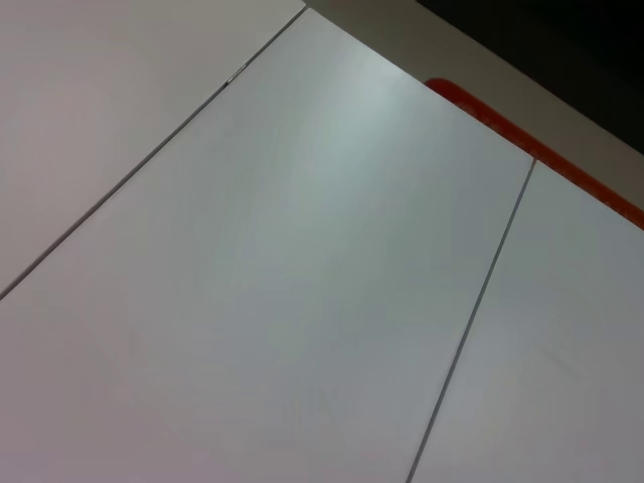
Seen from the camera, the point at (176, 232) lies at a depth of 24.4 inches.
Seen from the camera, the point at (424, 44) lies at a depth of 83.6 inches.
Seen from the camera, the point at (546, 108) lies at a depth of 86.4 inches.
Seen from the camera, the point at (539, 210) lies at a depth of 32.4 inches.
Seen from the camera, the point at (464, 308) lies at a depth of 27.5 inches.
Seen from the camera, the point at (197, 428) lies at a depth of 21.0 inches.
